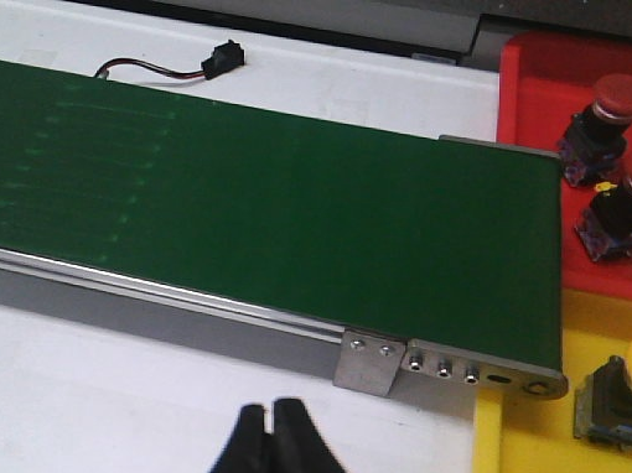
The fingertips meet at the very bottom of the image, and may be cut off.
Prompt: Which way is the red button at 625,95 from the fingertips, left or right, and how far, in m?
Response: 0.229 metres to the right.

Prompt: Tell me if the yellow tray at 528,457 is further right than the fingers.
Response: Yes.

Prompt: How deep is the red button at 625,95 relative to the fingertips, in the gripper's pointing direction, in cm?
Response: 32.4 centimetres.

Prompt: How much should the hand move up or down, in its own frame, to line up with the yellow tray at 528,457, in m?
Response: 0.145 metres down.

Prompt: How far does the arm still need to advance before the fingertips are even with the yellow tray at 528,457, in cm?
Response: 19.6 centimetres.

